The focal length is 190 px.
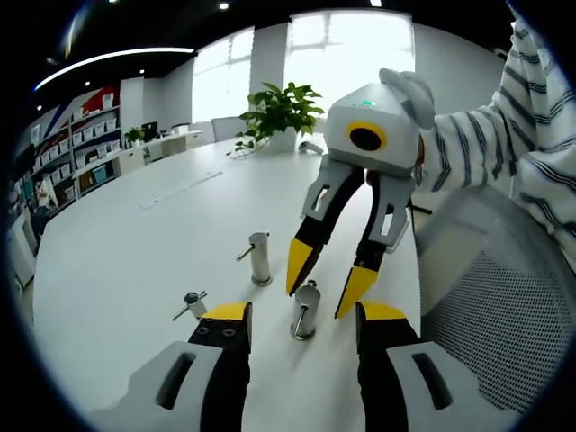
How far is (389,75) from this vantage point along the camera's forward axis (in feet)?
0.328

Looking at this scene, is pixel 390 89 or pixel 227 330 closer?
pixel 227 330

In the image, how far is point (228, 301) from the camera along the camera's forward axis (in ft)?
0.629

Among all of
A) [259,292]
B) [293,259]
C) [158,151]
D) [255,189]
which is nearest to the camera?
[293,259]

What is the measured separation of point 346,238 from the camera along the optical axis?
0.312 m

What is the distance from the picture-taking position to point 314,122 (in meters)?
0.897

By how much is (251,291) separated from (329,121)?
19.4cm

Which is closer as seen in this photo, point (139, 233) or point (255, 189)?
point (139, 233)

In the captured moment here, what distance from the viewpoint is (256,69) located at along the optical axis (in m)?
2.239

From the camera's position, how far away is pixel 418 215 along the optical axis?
6.776 feet

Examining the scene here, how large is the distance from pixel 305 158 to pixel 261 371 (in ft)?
2.545

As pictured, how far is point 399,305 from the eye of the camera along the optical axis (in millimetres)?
197

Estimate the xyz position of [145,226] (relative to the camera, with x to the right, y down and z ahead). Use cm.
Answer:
(-32.0, 1.2, 29.6)

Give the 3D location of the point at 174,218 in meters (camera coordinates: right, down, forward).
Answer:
(-0.261, -0.005, 0.331)

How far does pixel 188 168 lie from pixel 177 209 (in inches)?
14.53

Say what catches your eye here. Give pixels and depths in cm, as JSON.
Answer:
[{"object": "plant", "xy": [280, 108], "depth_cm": 78.3}, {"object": "metal pins", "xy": [259, 256], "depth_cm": 19.8}]

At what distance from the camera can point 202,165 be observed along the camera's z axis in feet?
2.202

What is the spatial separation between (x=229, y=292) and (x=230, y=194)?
288 millimetres
